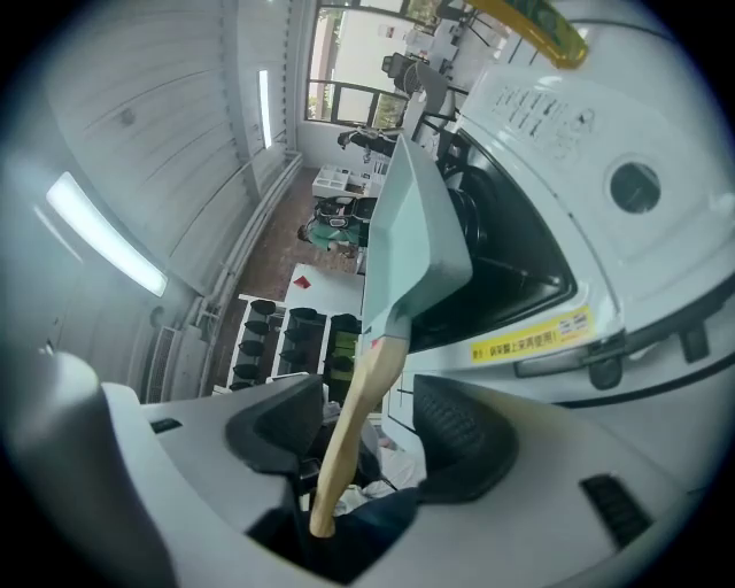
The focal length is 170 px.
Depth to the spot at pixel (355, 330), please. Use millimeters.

1791 millimeters.

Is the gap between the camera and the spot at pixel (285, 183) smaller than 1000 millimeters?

No

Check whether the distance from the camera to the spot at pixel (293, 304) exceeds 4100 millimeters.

No

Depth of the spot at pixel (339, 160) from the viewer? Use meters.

Somewhere near 3.52 meters.

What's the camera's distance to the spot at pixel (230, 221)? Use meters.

I'd estimate 2.20 meters.

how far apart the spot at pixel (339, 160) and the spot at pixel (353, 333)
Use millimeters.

Approximately 3987 millimeters.

